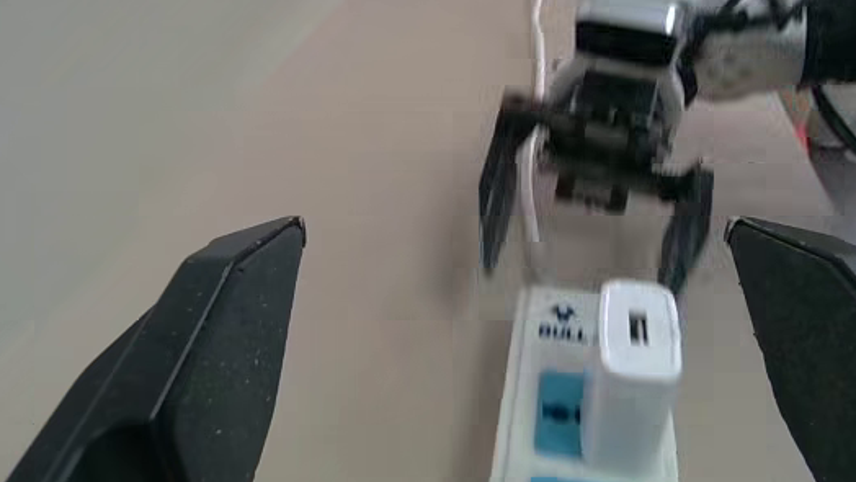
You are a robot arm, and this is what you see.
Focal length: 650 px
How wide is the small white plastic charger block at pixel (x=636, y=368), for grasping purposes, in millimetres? 24 mm
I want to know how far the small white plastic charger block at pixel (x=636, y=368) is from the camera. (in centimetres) 18.0 cm
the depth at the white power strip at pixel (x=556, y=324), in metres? 0.249 m
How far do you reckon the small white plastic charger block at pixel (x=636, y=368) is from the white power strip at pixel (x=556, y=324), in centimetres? 7.1 cm
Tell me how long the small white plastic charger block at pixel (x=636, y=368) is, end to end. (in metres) 0.060 m
